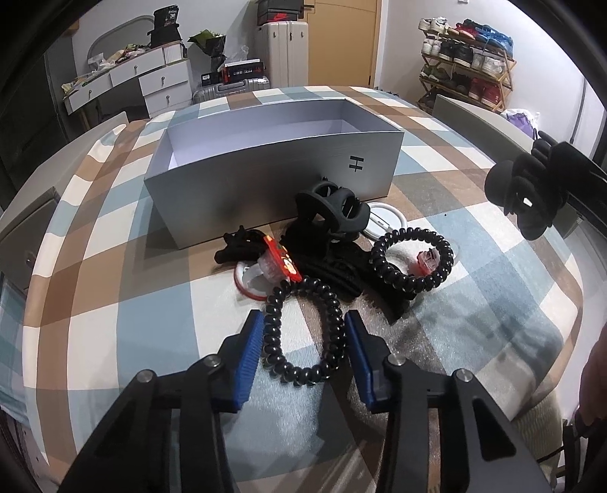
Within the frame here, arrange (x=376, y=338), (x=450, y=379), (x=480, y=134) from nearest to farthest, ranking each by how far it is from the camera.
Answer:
(x=450, y=379)
(x=376, y=338)
(x=480, y=134)

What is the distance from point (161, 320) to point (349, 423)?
124mm

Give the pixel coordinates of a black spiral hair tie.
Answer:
(304, 330)

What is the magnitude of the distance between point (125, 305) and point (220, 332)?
0.080 meters

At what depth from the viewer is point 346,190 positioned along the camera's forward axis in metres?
0.142

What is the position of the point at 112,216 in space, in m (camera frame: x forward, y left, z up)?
(0.186, 0.207, 0.046)

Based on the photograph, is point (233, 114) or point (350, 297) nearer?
point (350, 297)

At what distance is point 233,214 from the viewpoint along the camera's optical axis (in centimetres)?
15.4

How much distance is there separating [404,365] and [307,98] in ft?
1.636

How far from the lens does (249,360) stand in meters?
0.085

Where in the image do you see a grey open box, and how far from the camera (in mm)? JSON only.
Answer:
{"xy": [273, 167], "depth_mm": 136}

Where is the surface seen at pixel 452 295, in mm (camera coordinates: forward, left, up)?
(136, -102, -25)

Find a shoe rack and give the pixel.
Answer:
(467, 76)

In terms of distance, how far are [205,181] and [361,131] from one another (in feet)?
0.504

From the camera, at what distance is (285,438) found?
8.9cm

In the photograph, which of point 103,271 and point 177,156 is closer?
point 103,271

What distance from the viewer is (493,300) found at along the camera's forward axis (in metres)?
0.132

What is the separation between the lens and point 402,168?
22.9 cm

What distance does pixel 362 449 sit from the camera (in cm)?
8.4

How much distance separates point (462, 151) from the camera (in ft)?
0.937
